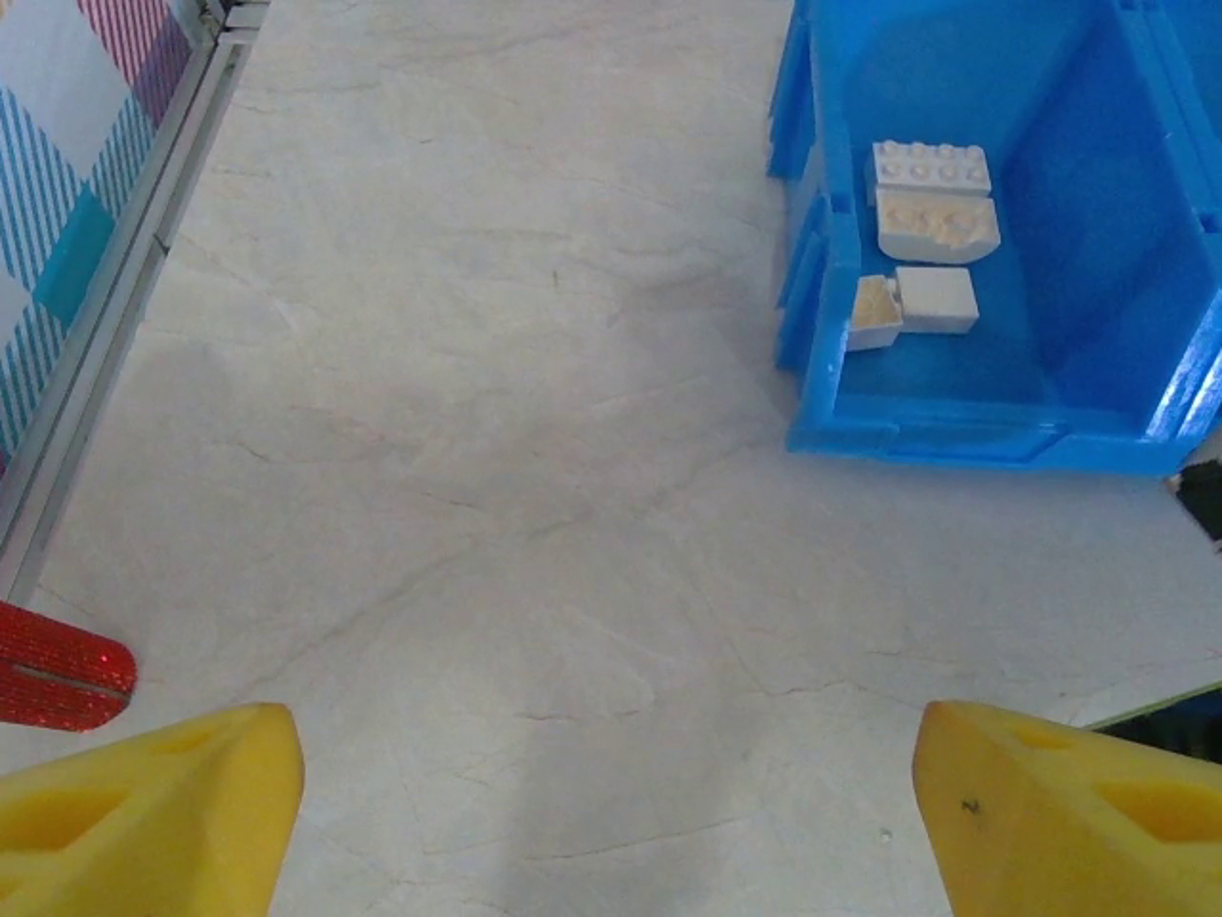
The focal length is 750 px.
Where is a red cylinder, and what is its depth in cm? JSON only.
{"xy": [58, 669], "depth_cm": 27.4}
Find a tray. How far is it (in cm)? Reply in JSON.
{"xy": [955, 436], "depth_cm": 31.8}
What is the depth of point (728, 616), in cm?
33.3
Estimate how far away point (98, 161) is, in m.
0.467
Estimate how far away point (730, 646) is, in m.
0.327
